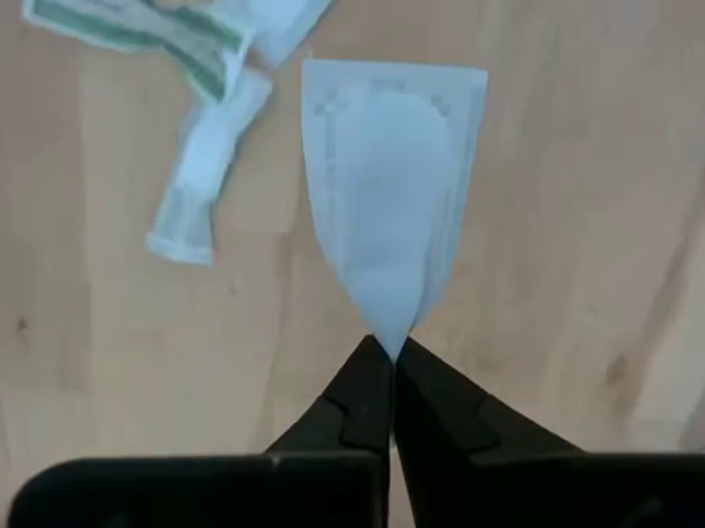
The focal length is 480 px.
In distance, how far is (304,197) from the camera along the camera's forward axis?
212 mm

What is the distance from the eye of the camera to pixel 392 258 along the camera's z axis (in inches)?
4.13

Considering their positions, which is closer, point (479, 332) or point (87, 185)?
point (87, 185)

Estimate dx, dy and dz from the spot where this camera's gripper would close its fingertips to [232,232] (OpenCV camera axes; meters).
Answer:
(-0.062, -0.034, 0.106)

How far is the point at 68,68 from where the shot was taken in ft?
0.609

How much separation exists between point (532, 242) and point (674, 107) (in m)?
0.083

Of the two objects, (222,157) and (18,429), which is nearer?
(222,157)

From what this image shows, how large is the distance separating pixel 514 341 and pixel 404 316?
0.164 meters

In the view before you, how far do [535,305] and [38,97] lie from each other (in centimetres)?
24.3

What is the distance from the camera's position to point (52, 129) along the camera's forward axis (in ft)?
0.635

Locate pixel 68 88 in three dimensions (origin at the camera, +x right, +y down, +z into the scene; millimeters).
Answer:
(-115, -71, 188)

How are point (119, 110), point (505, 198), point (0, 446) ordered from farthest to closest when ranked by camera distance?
point (0, 446) → point (505, 198) → point (119, 110)

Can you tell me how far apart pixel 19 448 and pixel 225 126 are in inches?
8.21

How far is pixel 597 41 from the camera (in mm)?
199

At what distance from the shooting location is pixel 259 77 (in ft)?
0.630

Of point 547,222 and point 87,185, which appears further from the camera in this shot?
point 547,222

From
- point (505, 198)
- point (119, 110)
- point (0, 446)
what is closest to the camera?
point (119, 110)

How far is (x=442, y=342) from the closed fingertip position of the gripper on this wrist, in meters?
0.143

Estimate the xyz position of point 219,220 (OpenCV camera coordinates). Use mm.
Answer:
(-60, -20, 213)

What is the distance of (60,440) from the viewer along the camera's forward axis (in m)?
0.249

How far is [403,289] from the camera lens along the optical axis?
0.343ft

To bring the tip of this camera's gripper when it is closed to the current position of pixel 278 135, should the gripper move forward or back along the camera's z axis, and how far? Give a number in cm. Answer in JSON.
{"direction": "forward", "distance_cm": 9.2}

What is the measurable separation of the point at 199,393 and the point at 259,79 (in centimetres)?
15.8

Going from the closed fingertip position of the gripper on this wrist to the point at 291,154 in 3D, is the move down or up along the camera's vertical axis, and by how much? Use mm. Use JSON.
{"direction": "up", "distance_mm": 67}

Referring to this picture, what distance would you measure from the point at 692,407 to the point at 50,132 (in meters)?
0.356

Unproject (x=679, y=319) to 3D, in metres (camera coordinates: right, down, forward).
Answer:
(0.171, 0.029, 0.251)

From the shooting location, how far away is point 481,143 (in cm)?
21.0
